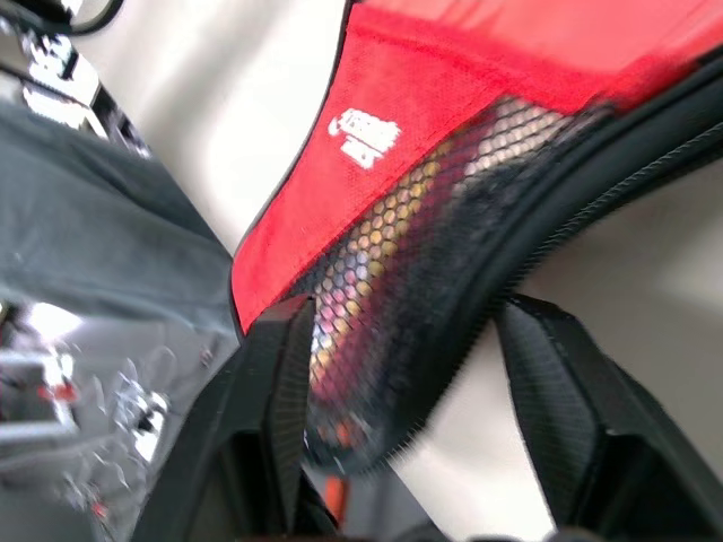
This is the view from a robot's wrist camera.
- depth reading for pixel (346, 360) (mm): 135
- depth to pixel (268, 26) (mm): 267
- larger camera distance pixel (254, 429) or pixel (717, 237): pixel (717, 237)
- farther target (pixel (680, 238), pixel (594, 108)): pixel (680, 238)
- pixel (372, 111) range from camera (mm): 154
